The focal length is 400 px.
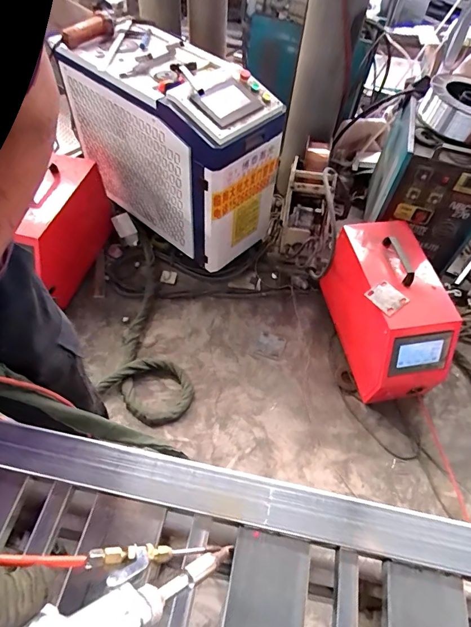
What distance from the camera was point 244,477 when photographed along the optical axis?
0.450 meters

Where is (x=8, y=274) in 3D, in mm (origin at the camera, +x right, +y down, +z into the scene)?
(-337, -57, 589)

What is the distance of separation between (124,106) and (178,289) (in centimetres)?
68.9

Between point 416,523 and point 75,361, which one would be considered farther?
point 75,361

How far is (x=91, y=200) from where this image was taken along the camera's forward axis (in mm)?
1605

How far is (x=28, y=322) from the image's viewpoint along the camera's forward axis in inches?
24.47

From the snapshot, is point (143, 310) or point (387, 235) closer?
point (387, 235)

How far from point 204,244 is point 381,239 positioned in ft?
2.147

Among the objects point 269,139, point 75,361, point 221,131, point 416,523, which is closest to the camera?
point 416,523

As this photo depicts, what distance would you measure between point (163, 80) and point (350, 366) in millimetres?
1203

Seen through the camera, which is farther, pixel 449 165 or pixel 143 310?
pixel 143 310

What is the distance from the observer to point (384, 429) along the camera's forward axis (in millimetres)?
1389

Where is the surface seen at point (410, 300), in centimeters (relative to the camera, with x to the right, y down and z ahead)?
(58.1, -4.2, 131.3)

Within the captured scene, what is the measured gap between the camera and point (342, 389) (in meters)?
1.470

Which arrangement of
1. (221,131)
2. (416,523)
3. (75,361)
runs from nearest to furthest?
1. (416,523)
2. (75,361)
3. (221,131)

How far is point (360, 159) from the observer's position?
208.4 cm

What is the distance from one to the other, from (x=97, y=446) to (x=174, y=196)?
119.0 cm

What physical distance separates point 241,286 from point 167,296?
31.8cm

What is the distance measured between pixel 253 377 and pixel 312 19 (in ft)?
4.737

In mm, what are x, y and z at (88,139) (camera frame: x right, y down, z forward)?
(-614, -724, 1651)

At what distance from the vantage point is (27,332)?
62.7 centimetres

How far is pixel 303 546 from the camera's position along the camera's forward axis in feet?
1.379

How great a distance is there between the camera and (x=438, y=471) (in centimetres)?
132.6
